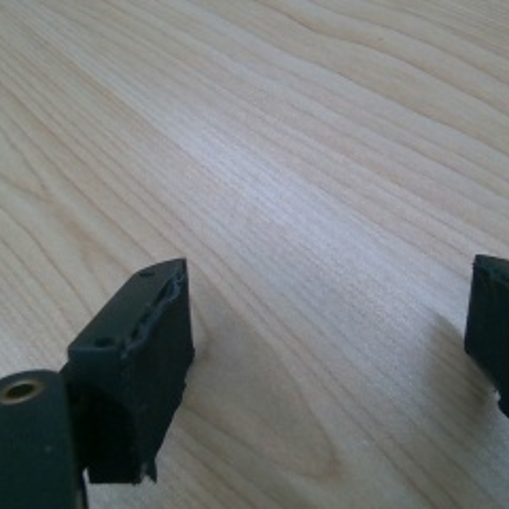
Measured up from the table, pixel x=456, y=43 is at 0.0 centimeters.
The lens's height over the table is 10.3 centimeters.
